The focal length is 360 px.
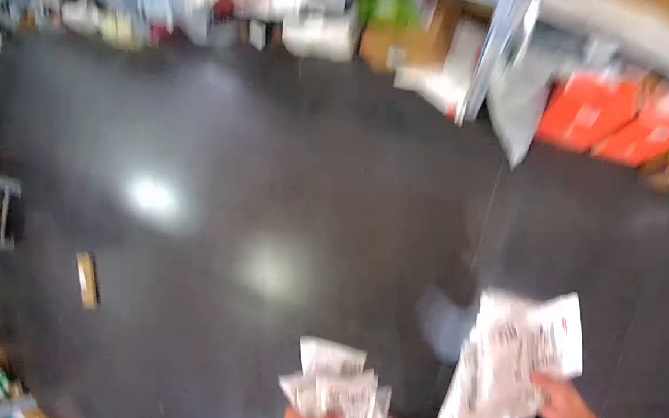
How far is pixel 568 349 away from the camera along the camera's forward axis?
436 millimetres

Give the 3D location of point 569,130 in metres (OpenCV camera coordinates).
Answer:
(0.655, -0.226, 0.835)

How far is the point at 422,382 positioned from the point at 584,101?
3.092 ft

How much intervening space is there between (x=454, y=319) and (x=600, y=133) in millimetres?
705

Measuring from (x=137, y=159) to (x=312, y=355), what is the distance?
4.711 feet

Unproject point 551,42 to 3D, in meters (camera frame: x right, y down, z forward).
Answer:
(0.413, -0.338, 0.558)

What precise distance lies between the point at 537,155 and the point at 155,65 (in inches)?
64.23

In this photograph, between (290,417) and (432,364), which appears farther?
(432,364)

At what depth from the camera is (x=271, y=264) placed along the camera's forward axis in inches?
46.00

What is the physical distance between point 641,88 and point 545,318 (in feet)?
2.01

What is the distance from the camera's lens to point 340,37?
1.04 metres

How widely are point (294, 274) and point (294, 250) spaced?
7.9cm

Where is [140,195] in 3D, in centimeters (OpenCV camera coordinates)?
(-96.8, -4.6, 155.3)

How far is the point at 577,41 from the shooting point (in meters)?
0.52

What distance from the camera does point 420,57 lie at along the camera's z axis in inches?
38.39

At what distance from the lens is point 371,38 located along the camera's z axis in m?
1.02

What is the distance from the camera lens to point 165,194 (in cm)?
143.8

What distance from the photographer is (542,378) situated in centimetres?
43.9

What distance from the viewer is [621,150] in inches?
31.04
